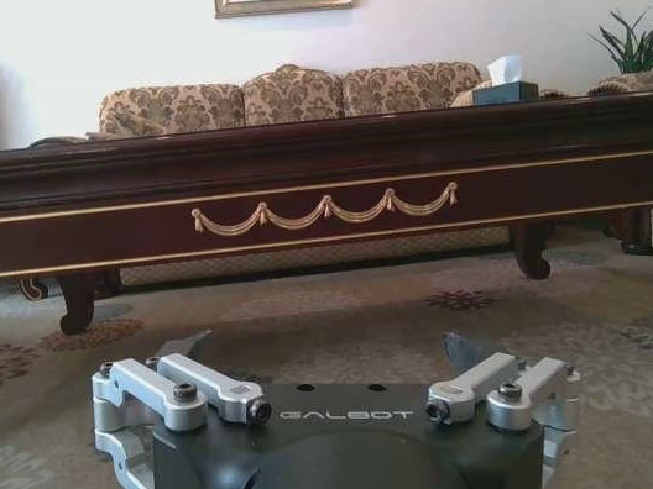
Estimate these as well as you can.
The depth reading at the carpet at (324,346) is one hundred nineteen centimetres.
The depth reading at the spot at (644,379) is eighty-nine centimetres.
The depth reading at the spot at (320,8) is two hundred seventy-two centimetres.
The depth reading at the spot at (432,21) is two hundred eighty-one centimetres.
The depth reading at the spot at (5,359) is one hundred twenty-nine centimetres.
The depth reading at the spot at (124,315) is one hundred sixty-four centimetres.
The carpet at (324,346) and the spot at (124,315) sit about eighty-two centimetres from each other.
